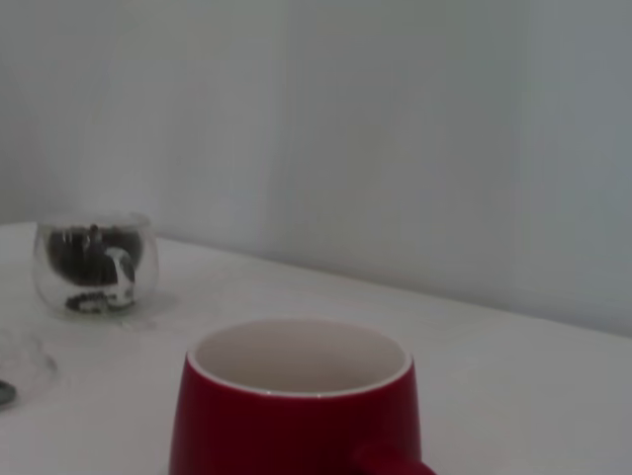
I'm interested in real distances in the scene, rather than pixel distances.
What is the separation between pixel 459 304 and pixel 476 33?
0.276 m

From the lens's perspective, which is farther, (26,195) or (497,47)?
(26,195)

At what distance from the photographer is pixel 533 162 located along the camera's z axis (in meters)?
0.594

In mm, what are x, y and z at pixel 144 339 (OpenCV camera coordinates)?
(-145, 86, 522)

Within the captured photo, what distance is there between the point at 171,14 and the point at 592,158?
0.524 metres

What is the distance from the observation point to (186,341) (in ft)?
1.705

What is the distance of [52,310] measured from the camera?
56.3cm

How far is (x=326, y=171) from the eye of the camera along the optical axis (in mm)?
723

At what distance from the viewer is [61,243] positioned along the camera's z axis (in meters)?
0.536

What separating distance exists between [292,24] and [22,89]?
52.2 cm

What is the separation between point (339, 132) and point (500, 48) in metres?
0.198

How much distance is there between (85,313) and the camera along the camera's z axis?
0.555m

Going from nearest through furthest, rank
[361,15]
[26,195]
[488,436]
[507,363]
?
[488,436]
[507,363]
[361,15]
[26,195]

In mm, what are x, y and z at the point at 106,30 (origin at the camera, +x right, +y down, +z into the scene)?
(-283, -280, 842)

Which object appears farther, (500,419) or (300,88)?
(300,88)

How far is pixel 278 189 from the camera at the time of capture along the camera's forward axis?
0.766 m

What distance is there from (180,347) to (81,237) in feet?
0.432

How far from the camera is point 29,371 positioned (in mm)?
453

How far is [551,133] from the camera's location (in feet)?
1.898

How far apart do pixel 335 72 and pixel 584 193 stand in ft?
0.944

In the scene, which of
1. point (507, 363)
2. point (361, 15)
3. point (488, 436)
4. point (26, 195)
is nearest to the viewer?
point (488, 436)

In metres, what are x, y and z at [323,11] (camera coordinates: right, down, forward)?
(0.008, -0.243, 0.663)

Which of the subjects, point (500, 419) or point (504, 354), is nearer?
point (500, 419)
